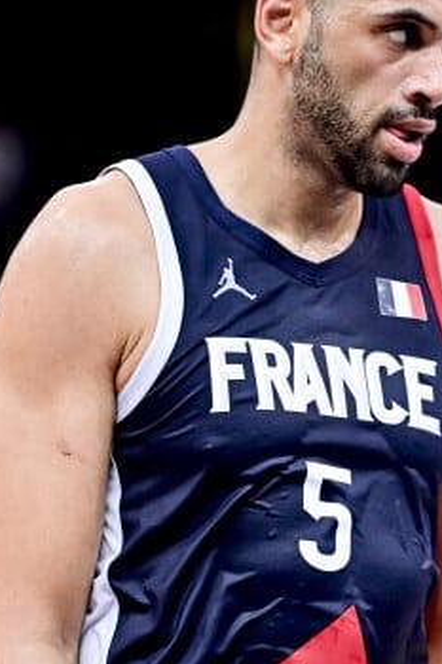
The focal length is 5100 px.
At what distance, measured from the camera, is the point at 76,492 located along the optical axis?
6.25 metres

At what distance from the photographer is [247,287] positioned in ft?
21.5

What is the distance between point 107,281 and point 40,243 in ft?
0.32

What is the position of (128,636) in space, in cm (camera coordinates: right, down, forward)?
(-12, 38, 632)

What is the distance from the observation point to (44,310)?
6.26m

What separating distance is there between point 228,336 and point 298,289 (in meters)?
0.23

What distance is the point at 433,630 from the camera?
280 inches

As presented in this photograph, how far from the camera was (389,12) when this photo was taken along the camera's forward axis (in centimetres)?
656

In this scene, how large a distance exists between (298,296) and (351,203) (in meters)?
0.33

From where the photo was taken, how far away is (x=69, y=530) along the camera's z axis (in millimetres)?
6239

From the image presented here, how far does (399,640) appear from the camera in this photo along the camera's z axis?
257 inches

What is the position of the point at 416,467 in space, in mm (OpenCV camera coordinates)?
(255, 177, 6654)

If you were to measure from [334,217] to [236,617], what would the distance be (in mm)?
768

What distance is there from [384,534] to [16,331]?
1.91 ft

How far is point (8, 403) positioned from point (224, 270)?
1.41 ft

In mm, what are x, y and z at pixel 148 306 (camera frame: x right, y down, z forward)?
(-90, -32, 6386)

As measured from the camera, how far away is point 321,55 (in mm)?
6634

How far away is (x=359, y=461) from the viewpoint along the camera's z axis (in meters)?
6.53
